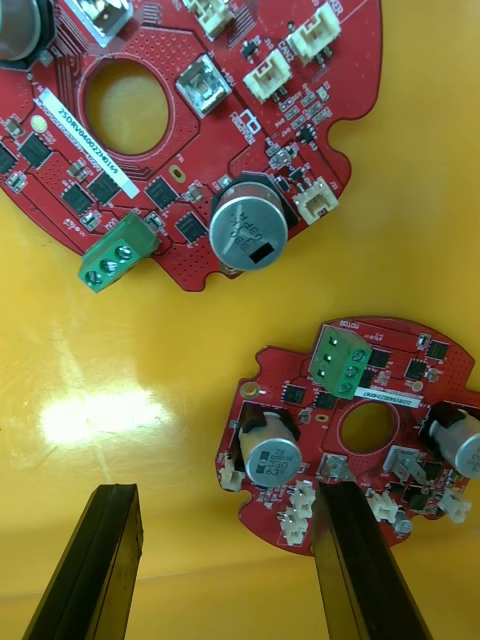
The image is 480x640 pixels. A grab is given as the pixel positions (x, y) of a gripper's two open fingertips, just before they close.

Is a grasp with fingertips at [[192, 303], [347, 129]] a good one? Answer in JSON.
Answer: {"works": true}

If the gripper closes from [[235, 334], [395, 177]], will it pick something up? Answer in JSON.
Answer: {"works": false, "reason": "slips"}

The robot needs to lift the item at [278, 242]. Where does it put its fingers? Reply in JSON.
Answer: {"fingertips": [[170, 213], [334, 219]]}

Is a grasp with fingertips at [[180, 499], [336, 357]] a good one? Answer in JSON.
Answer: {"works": true}

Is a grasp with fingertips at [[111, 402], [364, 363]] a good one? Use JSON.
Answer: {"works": false, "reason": "slips"}

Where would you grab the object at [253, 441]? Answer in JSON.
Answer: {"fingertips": [[210, 353], [297, 497]]}

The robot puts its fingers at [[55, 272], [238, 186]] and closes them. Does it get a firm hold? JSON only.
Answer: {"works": false, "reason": "blocked"}

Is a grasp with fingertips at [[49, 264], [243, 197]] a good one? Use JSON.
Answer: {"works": false, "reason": "blocked"}

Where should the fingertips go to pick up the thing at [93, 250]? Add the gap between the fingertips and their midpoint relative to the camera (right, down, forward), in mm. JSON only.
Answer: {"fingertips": [[75, 190], [162, 294]], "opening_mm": 32, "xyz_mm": [-27, -16, 97]}

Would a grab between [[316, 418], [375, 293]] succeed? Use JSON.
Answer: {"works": false, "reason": "blocked"}

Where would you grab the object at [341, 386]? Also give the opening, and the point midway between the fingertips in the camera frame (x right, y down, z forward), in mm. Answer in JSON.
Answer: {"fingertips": [[292, 338], [391, 384]], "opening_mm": 34, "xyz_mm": [32, 15, 112]}

